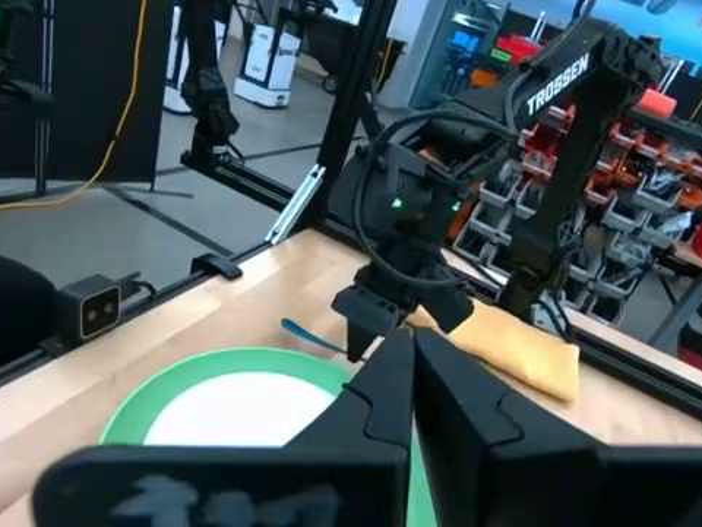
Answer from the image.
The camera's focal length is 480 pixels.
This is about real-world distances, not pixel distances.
The segment joining the spot at pixel <259, 27> and the spot at pixel <667, 245> has a length of 3.9 meters.
The actual distance between the spot at pixel <291, 107> and the spot at pixel <356, 330> is close to 4.8 meters.
The distance from the spot at pixel <51, 186> to the spot at pixel <576, 207> is 2.4 meters.
Looking at the spot at pixel <356, 330> and the spot at pixel <259, 27>, the camera sits closer to the spot at pixel <356, 330>.
The depth of the spot at pixel <51, 186> is 2.3 meters.
